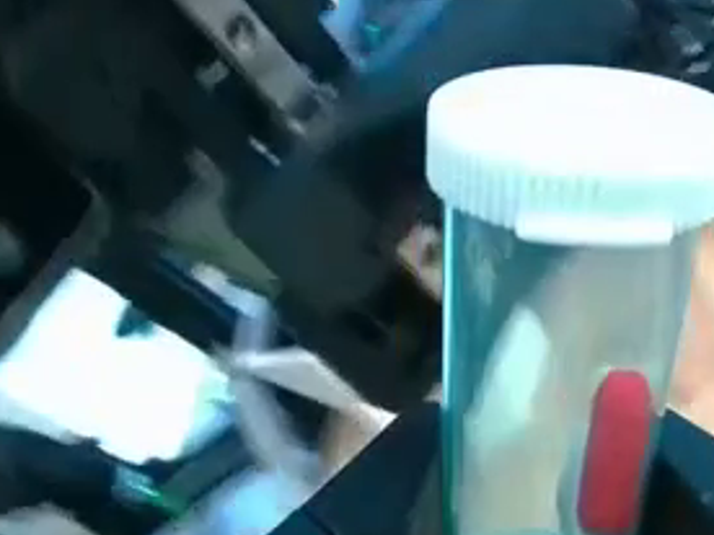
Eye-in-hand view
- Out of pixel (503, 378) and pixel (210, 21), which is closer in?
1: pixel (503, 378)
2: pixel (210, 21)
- 1
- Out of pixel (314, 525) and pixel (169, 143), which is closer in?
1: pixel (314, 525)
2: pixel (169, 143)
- 1
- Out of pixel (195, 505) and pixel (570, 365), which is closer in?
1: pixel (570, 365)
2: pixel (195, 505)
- 1
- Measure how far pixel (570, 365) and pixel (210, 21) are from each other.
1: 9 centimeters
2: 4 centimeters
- 1
